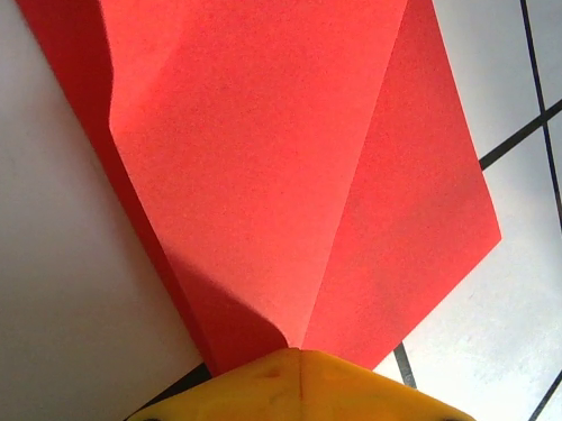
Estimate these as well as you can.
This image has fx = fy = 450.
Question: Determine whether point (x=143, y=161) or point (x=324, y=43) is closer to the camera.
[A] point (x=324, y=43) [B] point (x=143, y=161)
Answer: B

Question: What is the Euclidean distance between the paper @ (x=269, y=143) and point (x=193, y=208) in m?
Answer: 0.021 m

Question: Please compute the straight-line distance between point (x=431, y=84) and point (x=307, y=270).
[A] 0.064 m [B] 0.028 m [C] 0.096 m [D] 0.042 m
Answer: A

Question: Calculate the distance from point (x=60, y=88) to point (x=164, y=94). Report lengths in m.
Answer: 0.016 m

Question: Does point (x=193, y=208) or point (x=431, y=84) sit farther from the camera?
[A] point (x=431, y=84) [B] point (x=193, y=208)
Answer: A

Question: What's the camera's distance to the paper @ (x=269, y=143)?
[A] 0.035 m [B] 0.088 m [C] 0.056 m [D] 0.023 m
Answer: B

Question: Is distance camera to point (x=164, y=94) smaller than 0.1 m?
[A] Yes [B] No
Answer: A

